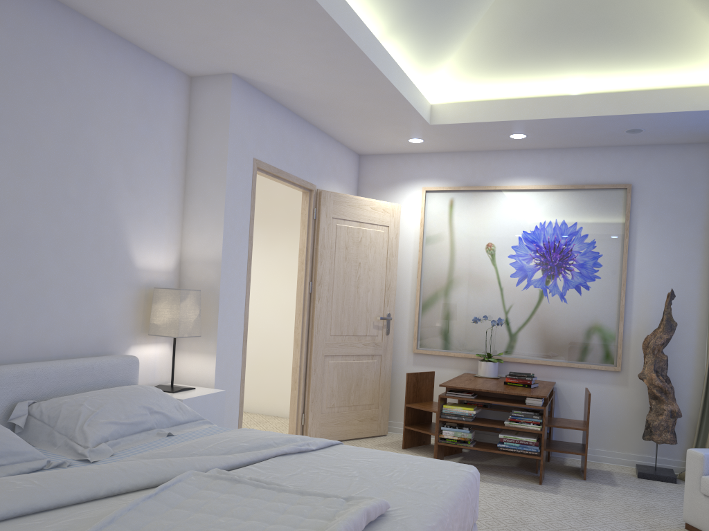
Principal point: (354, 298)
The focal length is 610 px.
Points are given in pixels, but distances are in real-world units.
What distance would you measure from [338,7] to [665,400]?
3481mm

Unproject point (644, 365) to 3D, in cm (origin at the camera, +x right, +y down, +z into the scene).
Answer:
(216, 50, 457)

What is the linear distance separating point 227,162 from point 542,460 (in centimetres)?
282

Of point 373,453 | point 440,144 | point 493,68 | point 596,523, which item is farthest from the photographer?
point 440,144

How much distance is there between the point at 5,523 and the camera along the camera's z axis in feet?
5.56

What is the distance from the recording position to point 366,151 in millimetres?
5492

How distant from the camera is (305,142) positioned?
15.2 feet

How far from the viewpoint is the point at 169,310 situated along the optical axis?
3.43 m

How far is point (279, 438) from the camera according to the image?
2670 millimetres

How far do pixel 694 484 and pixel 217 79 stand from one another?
11.8 ft

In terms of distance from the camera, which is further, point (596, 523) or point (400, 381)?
point (400, 381)

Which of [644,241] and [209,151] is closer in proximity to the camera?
[209,151]

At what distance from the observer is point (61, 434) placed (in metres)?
2.54

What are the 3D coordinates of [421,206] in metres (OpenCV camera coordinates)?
(0.59, -0.81, 5.39)

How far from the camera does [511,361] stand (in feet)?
16.6

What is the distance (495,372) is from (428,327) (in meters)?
0.71

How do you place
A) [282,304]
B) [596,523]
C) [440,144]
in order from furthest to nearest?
[282,304]
[440,144]
[596,523]

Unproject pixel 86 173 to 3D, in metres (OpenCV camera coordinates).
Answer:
(-1.35, -0.63, 3.08)

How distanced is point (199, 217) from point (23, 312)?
4.10ft

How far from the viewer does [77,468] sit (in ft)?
6.66

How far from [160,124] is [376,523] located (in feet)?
8.86

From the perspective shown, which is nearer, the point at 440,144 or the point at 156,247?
the point at 156,247

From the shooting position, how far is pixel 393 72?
373 centimetres
